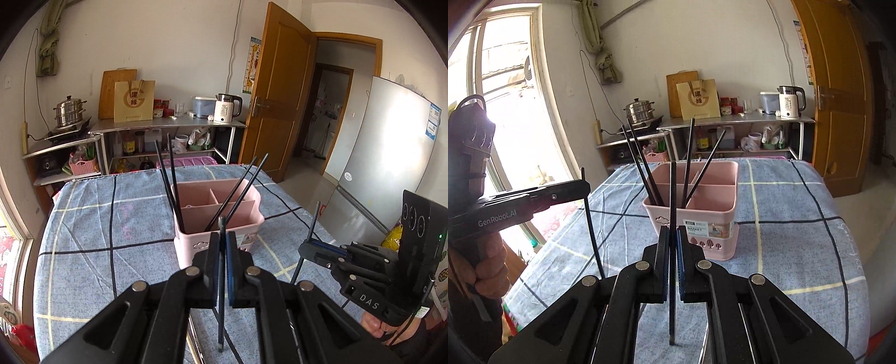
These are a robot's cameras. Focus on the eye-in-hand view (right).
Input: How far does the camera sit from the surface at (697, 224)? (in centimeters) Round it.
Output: About 25 centimeters
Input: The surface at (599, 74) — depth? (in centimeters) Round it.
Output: About 139 centimeters
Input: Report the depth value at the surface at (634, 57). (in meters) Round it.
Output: About 1.37 meters
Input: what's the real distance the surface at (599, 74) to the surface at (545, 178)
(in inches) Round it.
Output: About 120 inches
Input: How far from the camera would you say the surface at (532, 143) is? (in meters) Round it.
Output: About 2.61 meters
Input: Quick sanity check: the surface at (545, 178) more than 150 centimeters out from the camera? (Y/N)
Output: Y
